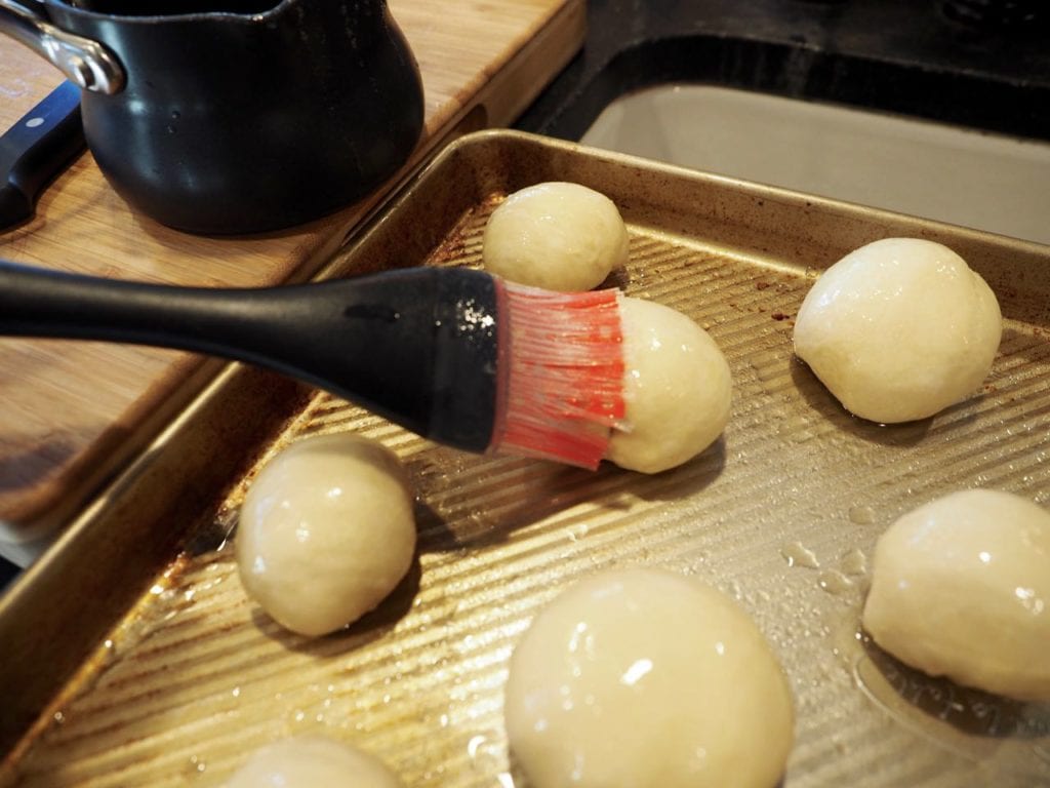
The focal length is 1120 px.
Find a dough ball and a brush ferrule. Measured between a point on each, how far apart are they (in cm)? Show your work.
Dough ball: pixel (900, 329), depth: about 26.4 cm
Brush ferrule: pixel (466, 359), depth: about 23.3 cm
Difference in the image plane: about 10.1 cm
Depth difference = 26.4 - 23.3 = 3.1 cm
Distance = sqrt(difference in the image plane^2 + depth difference^2) = sqrt(10.1^2 + 3.1^2) = 10.6 cm
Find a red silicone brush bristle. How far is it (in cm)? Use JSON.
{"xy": [560, 373], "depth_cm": 24.5}
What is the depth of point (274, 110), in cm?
26.9
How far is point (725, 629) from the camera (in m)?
0.220
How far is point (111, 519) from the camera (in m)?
0.243
